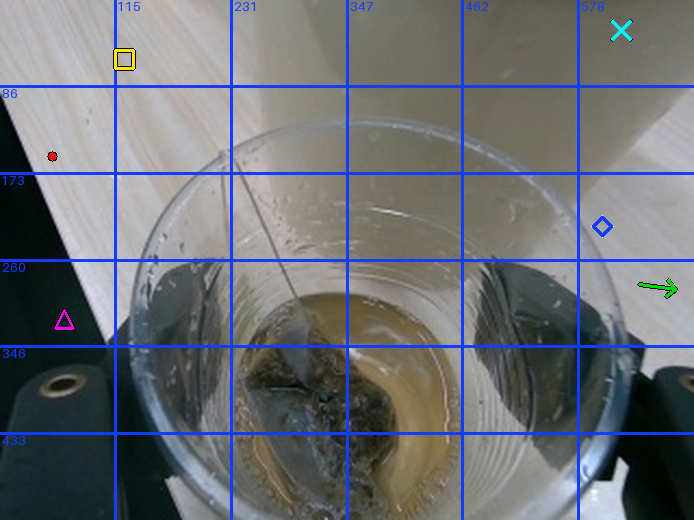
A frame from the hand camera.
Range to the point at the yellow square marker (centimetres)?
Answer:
About 24.5 cm
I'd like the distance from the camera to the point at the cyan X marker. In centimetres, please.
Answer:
About 10.1 cm
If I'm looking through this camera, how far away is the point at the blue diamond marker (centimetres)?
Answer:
About 22.3 cm
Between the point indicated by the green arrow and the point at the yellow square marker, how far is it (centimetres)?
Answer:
About 28.7 cm
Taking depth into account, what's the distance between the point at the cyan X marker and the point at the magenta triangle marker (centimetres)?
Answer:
About 23.9 cm
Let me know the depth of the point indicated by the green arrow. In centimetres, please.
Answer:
About 20.9 cm
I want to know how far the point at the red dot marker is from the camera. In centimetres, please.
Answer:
About 20.5 cm
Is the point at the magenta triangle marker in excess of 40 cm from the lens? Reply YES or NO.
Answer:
NO
